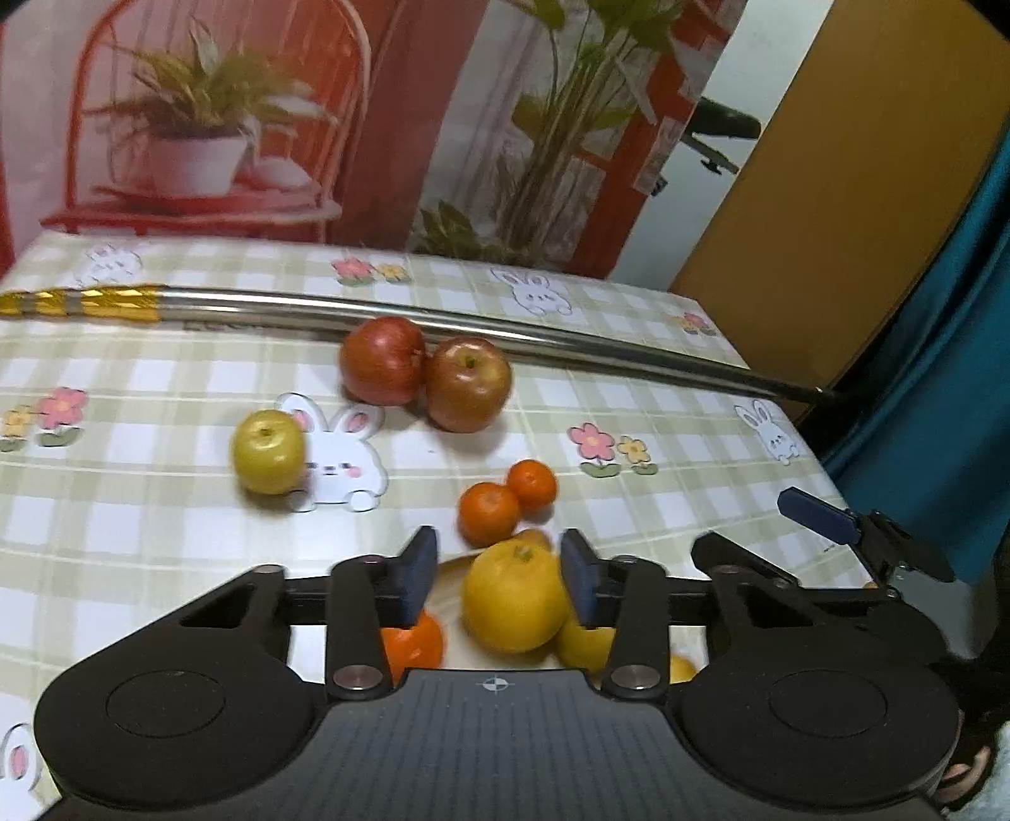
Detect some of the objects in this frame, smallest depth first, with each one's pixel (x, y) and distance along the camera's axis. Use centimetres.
- yellow round fruit: [682, 670], 19.2 cm
- yellow round fruit: [514, 600], 19.4 cm
- yellow round fruit: [576, 646], 21.1 cm
- beige plate: [461, 652], 21.9 cm
- yellow round fruit: [268, 451], 22.3 cm
- red apple: [381, 361], 28.2 cm
- red apple: [468, 379], 29.4 cm
- green potted plant: [201, 114], 39.6 cm
- metal rod: [560, 347], 40.7 cm
- green potted plant: [595, 45], 48.2 cm

